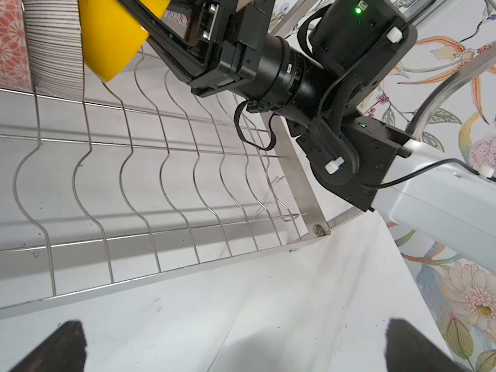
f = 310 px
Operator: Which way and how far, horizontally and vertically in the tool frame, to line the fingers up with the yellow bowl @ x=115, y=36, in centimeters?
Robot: 8.8 cm to the left, then 6.2 cm up
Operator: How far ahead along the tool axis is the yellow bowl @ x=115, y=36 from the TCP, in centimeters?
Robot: 18.0 cm
